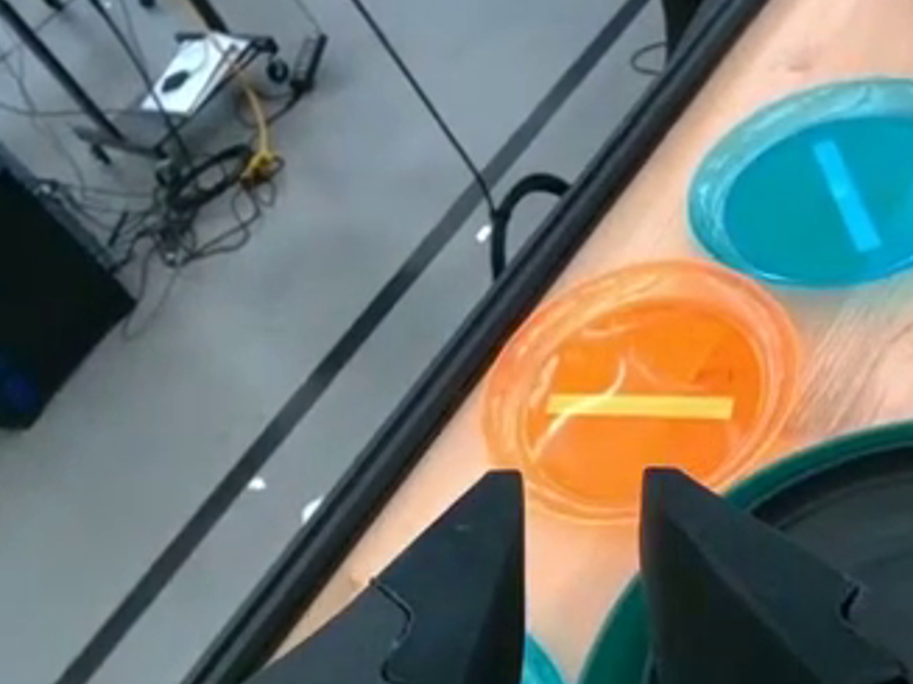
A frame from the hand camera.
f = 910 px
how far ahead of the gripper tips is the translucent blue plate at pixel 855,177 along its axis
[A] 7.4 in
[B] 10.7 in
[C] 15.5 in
[C] 15.5 in

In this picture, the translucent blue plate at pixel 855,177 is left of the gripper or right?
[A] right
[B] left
[A] right

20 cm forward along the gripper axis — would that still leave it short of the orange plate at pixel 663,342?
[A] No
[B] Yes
[B] Yes

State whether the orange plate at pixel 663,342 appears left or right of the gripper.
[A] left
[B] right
[B] right

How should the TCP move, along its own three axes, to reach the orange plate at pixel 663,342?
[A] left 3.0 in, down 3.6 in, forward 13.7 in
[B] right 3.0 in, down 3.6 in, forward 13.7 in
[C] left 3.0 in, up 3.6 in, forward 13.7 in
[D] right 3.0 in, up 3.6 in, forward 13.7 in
[B] right 3.0 in, down 3.6 in, forward 13.7 in

